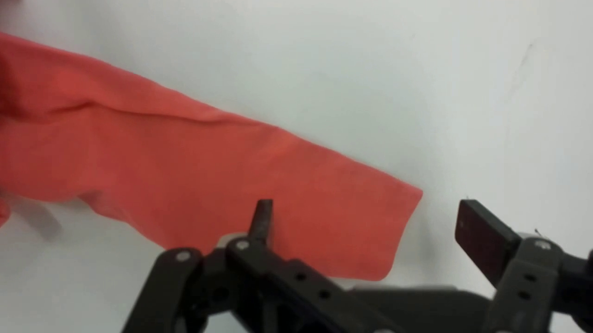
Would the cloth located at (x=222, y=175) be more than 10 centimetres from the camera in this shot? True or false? True
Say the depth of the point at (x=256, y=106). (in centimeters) About 18 centimetres
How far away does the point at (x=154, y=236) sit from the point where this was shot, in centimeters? About 20 centimetres
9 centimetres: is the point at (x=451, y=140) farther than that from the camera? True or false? True
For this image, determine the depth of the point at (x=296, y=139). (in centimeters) About 18 centimetres
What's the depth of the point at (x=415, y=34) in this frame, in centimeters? About 16 centimetres
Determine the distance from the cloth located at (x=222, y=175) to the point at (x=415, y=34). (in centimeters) About 12 centimetres
